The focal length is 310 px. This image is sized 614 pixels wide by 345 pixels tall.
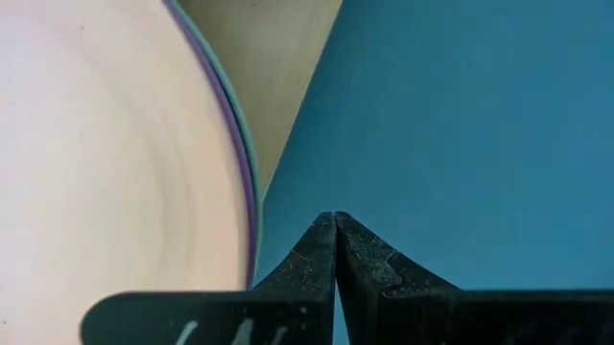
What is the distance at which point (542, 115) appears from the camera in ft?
0.551

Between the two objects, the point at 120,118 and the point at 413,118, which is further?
the point at 413,118

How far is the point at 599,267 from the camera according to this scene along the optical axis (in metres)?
0.189

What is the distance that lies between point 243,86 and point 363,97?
7.0 centimetres

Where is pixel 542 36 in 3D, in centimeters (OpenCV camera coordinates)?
(12.0, -7.1, 15.8)

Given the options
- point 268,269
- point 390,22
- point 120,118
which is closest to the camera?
point 120,118

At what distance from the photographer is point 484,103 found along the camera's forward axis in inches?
6.56

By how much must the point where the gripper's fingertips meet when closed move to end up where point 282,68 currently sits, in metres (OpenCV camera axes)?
(-0.021, -0.062, 0.014)

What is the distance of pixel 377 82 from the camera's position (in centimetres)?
16.5

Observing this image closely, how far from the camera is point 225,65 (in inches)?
4.81

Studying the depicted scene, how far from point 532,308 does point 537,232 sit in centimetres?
18.8

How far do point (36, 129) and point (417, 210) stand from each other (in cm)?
18.5

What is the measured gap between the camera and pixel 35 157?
0.404 feet

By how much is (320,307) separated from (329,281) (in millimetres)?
27

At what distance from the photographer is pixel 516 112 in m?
0.168

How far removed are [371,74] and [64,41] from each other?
0.132 meters

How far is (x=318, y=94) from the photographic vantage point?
16.6 centimetres

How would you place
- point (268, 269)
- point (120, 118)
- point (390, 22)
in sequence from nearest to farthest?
point (120, 118) < point (390, 22) < point (268, 269)

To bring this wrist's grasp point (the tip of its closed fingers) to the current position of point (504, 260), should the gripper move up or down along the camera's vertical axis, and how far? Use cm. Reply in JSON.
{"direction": "down", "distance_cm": 3.3}

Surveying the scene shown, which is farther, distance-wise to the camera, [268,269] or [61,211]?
[268,269]

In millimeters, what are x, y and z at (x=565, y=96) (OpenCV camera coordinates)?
(138, -43, 165)

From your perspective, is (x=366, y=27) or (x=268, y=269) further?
(x=268, y=269)

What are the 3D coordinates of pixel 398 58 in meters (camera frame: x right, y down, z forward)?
(0.047, -0.061, 0.162)

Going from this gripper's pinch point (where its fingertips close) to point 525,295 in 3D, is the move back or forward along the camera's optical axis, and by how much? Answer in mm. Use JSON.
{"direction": "back", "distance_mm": 75}

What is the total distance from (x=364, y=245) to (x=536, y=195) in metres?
0.156

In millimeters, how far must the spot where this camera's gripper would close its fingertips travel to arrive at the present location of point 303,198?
73

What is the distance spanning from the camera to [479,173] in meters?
0.176
